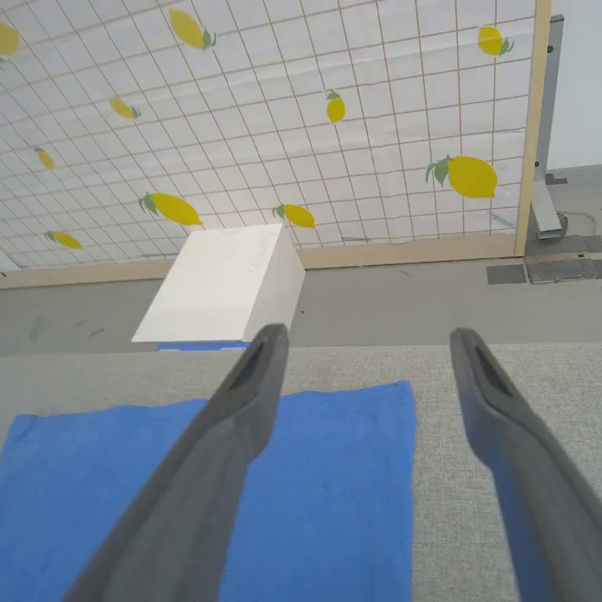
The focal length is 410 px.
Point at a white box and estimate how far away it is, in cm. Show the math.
Location: (222, 284)
Endpoints: (161, 285), (303, 281)
Apparent span = √((303 - 161)² + (285 - 281)²) = 142 px
True span ≈ 27.8 cm
Depth = focal length × true span / apparent span = 410 × 27.8 / 142 = 80.3 cm
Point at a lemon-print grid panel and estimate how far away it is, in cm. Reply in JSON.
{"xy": [237, 124], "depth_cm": 67.2}
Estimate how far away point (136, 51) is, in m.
0.598
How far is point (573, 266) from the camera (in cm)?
73.3
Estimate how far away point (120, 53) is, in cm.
60.3
